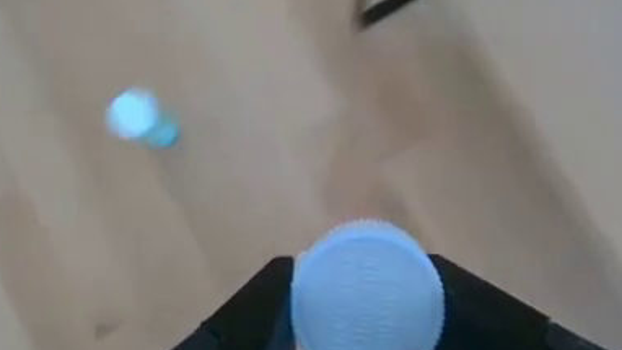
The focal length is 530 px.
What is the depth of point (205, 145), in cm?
38.2
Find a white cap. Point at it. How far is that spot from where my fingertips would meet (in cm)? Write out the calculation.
Where the fingertips would meet: pixel (352, 285), depth ≈ 10.9 cm
White cap: pixel (132, 113), depth ≈ 32.4 cm
Ahead = object depth - fingertip depth = 32.4 - 10.9 = 21.5 cm
Right of the fingertips ≈ -11.4 cm
Down from the fingertips ≈ -6.9 cm
Straight-line distance = √(ahead² + right² + down²) = √(21.5² + (-11.4)² + (-6.9)²) = 25.3 cm
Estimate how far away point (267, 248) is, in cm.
37.2
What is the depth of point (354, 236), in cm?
8.9
